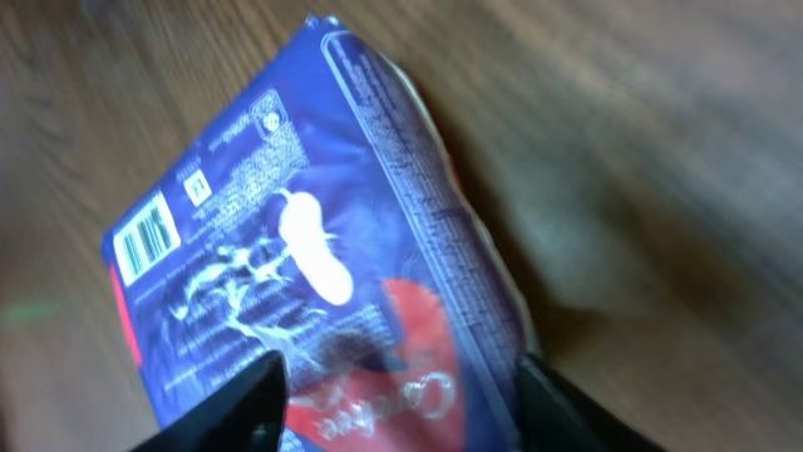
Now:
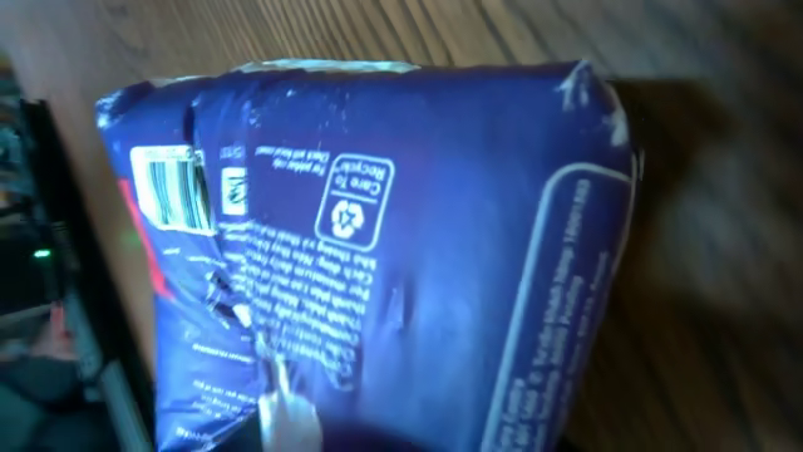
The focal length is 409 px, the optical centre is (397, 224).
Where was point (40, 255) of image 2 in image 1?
out of view
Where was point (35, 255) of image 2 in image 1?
out of view
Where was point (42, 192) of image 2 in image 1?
out of view
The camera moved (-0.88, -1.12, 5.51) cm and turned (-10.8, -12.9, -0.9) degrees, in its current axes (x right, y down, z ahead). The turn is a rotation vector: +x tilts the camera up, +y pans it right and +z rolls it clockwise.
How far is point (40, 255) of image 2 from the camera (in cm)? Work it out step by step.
Same point in image 1: out of view, so can't triangulate
Estimated depth ≈ 31.8 cm
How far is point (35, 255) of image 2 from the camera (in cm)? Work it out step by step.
Same point in image 1: out of view, so can't triangulate
Estimated depth ≈ 31.6 cm
